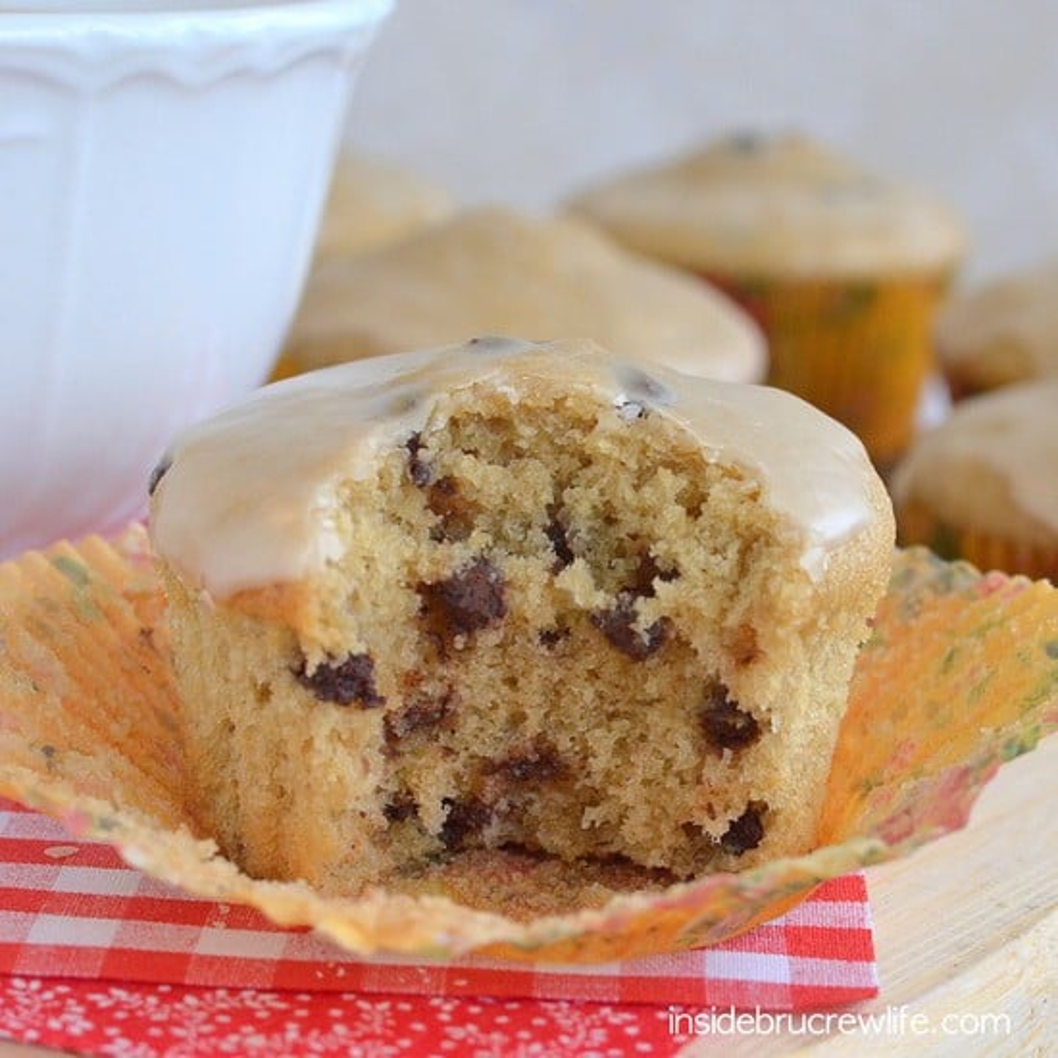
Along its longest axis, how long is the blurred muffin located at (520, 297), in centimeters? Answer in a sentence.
Judging from the image, the blurred muffin located at (520, 297) is about 6.9 centimeters long.
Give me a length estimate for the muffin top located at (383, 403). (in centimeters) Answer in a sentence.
Measured end to end, the muffin top located at (383, 403) is approximately 6.0 centimeters.
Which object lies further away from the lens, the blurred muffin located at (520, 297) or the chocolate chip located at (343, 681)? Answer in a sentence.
Of the blurred muffin located at (520, 297) and the chocolate chip located at (343, 681), the one sitting further away is the blurred muffin.
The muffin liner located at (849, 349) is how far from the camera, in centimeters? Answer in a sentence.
Along the camera's viewing axis, the muffin liner located at (849, 349) is 52.6 centimeters out.
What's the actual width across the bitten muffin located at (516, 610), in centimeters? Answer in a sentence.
The breadth of the bitten muffin located at (516, 610) is about 6.2 centimeters.
